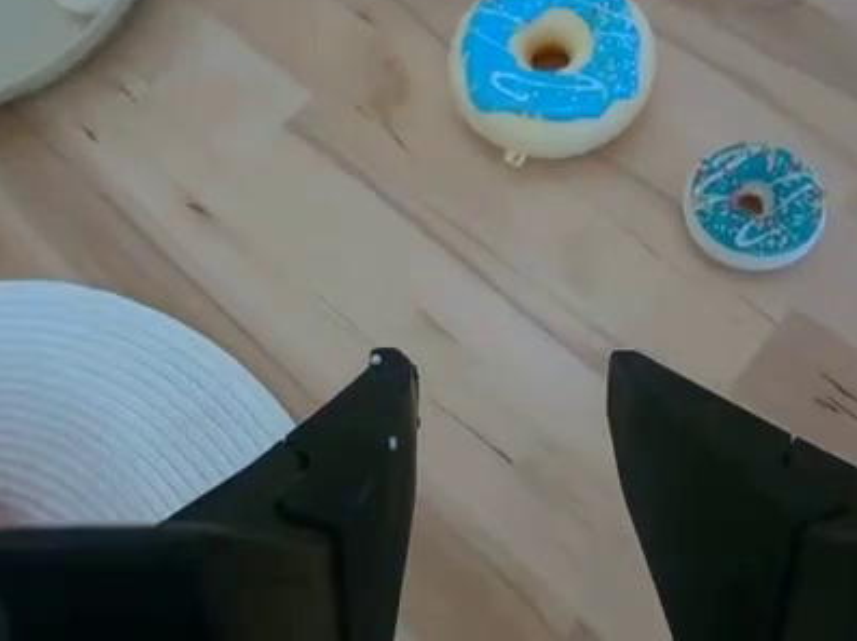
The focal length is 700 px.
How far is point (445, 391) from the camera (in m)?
0.26
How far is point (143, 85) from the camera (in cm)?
34.0
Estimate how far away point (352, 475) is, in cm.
6.8
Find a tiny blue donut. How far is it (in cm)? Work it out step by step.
Position in the image: (754, 191)
Edge pixels: (685, 207), (825, 207)
Size in the image = 825 - 685 = 140 px
True size ≈ 4.8 cm
Distance = focal length · true size / size in the image = 700 · 4.8 / 140 = 24.0 cm
